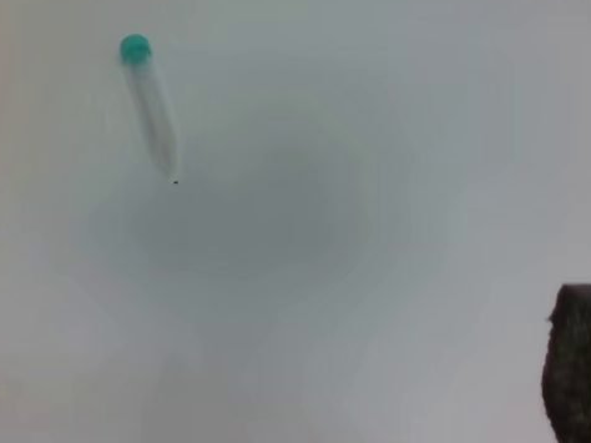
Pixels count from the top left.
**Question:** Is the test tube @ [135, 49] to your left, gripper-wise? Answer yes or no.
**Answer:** yes

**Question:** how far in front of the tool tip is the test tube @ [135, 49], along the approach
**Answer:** 408 mm

